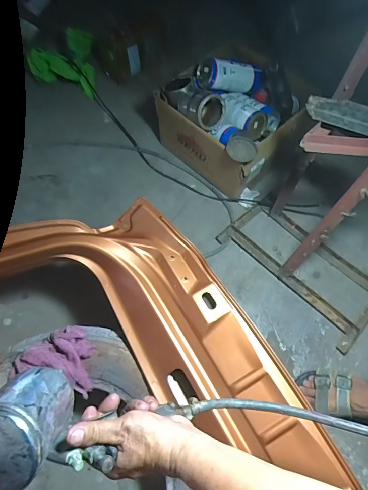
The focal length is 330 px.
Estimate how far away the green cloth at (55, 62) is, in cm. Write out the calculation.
Opposite edges: (86, 32), (87, 96)
Real size: about 24.8 cm
Size in the image = sqrt((87 - 86)^2 + (96 - 32)^2) = 64 px
Distance from the camera = focal length * real size / size in the image = 330 * 24.8 / 64 = 127.9 cm
